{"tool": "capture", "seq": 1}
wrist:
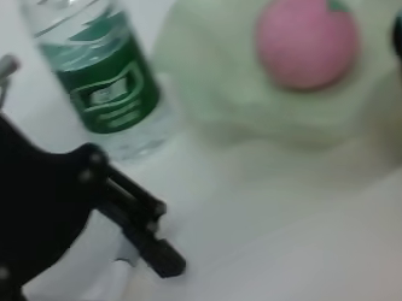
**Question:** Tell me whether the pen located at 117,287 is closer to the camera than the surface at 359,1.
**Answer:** Yes.

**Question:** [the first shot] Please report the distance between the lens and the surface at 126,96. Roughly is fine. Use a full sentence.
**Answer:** Measured from the camera, the surface at 126,96 is 442 mm away.

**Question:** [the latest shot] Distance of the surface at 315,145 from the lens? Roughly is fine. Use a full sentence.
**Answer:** The z-distance from the camera to the surface at 315,145 is 433 mm.

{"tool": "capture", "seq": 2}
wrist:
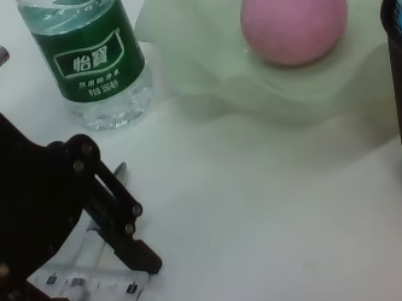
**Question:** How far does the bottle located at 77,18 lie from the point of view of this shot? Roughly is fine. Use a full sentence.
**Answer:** The camera depth at the bottle located at 77,18 is 409 mm.

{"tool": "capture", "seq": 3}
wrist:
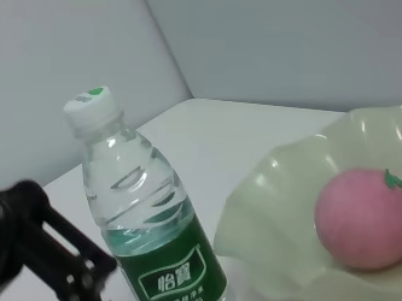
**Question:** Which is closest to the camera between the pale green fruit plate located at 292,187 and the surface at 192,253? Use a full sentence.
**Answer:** Between the pale green fruit plate located at 292,187 and the surface at 192,253, the one that comes first in depth is the surface at 192,253.

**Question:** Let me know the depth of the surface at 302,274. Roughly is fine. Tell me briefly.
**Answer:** The depth of the surface at 302,274 is 484 mm.

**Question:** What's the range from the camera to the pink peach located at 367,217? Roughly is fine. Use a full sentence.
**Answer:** From where the picture was taken, the pink peach located at 367,217 is about 447 mm away.

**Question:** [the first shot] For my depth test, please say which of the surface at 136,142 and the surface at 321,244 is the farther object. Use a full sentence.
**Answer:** As for the surface at 136,142 and the surface at 321,244, the farther away is the surface at 136,142.

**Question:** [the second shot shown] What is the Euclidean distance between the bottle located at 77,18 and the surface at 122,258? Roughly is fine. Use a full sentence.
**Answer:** The segment joining the bottle located at 77,18 and the surface at 122,258 has a length of 141 mm.

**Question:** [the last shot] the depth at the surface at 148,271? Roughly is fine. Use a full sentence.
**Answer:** Along the camera's viewing axis, the surface at 148,271 is 439 mm out.

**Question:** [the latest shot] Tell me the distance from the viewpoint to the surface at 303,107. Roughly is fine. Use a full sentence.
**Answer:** The distance from the camera to the surface at 303,107 comes out to 774 mm.

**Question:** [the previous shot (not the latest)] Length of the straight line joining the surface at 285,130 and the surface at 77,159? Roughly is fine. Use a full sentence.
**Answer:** Going straight from the surface at 285,130 to the surface at 77,159 covers 150 mm.

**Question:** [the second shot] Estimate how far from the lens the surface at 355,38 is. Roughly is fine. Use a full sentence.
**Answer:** The distance from the camera to the surface at 355,38 is 466 mm.

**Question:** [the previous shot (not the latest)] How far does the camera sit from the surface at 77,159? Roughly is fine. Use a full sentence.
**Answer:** The camera is separated from the surface at 77,159 by 315 mm.

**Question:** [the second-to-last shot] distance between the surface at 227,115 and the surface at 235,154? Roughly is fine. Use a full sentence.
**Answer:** The distance separating the surface at 227,115 and the surface at 235,154 is roughly 36 mm.

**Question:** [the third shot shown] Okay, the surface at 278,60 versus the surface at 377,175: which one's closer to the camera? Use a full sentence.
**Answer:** Out of the surface at 278,60 and the surface at 377,175, closest to the camera is the surface at 377,175.

